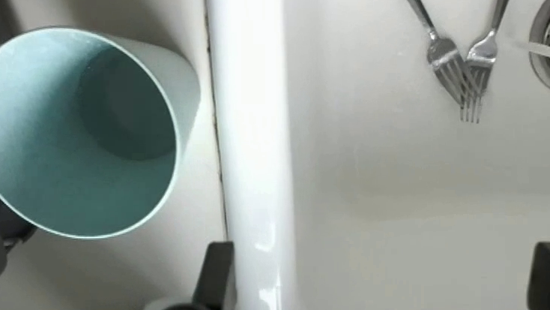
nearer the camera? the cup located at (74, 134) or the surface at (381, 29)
the cup located at (74, 134)

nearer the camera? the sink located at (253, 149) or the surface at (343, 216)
the sink located at (253, 149)

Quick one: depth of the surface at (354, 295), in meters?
about 0.460 m

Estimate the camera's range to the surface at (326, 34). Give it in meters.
about 0.503 m

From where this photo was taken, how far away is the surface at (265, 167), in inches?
about 13.8 in

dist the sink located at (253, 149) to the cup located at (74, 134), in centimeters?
about 10.5 cm

